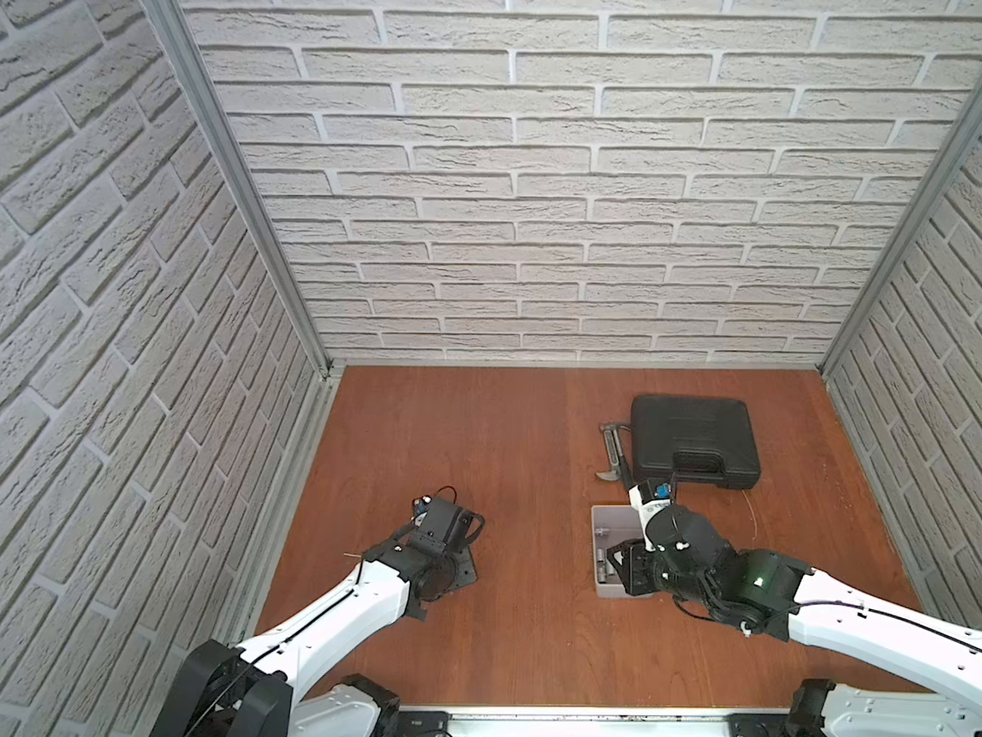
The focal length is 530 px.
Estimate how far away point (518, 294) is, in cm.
112.6
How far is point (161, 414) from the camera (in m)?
0.75
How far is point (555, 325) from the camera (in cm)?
118.9
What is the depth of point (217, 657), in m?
0.43
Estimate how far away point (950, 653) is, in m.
0.46
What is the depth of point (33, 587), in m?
0.56
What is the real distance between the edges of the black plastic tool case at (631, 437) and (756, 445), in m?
0.24
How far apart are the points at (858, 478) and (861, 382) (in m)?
0.23
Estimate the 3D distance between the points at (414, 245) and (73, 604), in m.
0.75
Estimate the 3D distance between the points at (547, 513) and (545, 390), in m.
0.31
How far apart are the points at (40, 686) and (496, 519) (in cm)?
61.8
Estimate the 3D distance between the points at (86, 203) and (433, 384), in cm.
67.1
